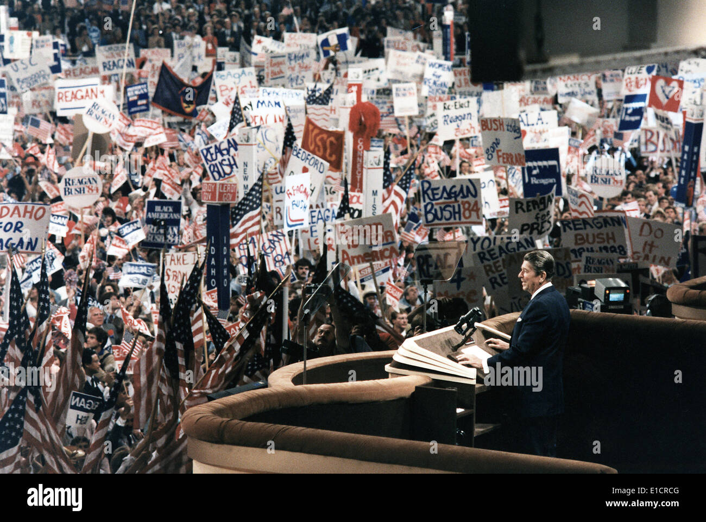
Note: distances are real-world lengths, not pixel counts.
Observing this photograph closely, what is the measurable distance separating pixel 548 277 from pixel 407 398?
46.3 inches

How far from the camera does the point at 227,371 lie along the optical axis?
6.51 metres

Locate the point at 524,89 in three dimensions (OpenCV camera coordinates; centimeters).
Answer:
(313, -313, 1560)

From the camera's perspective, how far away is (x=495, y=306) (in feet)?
28.7

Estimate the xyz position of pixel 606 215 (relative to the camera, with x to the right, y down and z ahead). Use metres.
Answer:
(2.57, -0.46, 8.69)

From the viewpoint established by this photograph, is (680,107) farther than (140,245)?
Yes

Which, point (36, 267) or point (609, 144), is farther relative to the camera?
point (609, 144)

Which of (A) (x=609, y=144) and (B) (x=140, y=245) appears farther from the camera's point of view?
(A) (x=609, y=144)

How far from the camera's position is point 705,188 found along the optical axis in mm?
12336

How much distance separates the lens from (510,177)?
12.9m

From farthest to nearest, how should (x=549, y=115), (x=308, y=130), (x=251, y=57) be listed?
(x=251, y=57) > (x=549, y=115) > (x=308, y=130)

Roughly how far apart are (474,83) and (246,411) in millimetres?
1697

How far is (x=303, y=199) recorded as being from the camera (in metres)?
9.33

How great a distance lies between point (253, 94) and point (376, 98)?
3081 millimetres

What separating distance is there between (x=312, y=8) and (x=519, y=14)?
1815 centimetres

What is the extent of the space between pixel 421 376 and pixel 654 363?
1.89 meters

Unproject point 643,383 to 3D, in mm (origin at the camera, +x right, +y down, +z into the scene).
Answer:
(1912, 807, 5633)

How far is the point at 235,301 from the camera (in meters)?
8.95

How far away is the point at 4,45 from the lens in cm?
1555

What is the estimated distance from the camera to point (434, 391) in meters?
4.41

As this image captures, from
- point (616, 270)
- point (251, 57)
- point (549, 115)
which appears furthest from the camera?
point (251, 57)

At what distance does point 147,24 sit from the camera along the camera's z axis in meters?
18.7

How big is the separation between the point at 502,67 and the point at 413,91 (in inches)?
418
